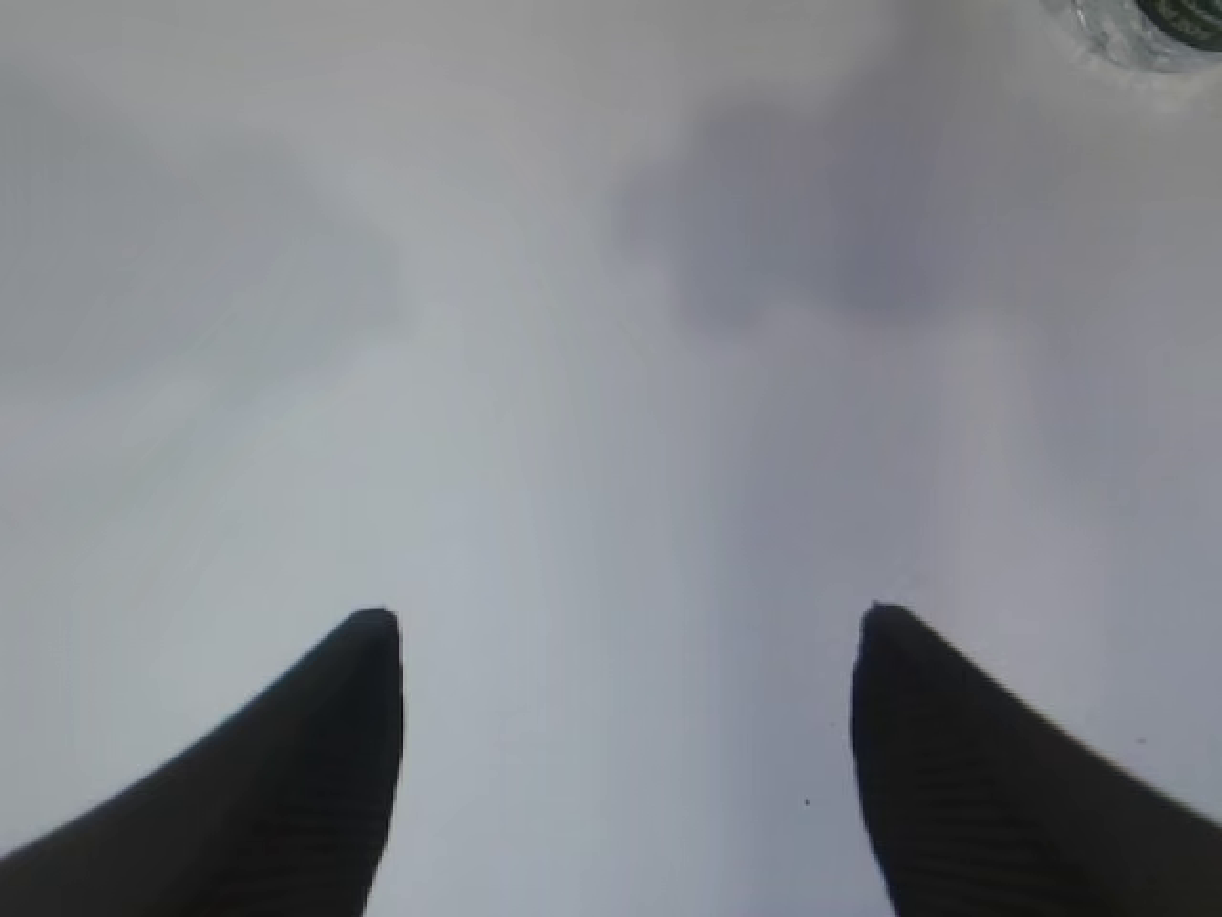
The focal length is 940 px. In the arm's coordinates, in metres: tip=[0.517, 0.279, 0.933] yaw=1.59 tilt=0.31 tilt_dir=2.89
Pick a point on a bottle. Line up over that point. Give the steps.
Bottle: pixel (1169, 37)
Where the gripper would land: (577, 497)
Gap right in the image ≈ 0.156 m
Gap up in the image ≈ 0.126 m
Image right, in the arm's axes = (cos(yaw), sin(yaw)) = (cos(1.59), sin(1.59)) = (-0.019, 1.000)
Image up, in the arm's axes = (-sin(yaw), cos(yaw)) = (-1.000, -0.019)
Move = gap right × image right + gap up × image up = 0.156 × (-0.019, 1.000) + 0.126 × (-1.000, -0.019) = (-0.129, 0.154) m
Target = tip + move = (0.517, 0.279) + (-0.129, 0.154) = (0.388, 0.433) m
Distance to move = √((-0.129)² + 0.154²) = 0.201 m
Lined up before moving (within 0.02 m)? 0.201 ≥ 0.02, so no
